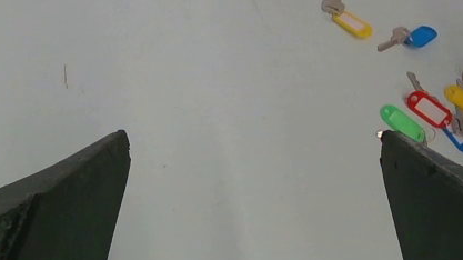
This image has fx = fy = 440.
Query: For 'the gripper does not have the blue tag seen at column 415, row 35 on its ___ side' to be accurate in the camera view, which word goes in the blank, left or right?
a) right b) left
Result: b
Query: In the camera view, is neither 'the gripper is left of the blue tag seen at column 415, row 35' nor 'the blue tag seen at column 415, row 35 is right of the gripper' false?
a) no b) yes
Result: b
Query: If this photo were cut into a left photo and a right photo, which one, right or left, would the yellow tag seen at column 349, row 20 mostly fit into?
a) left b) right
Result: b
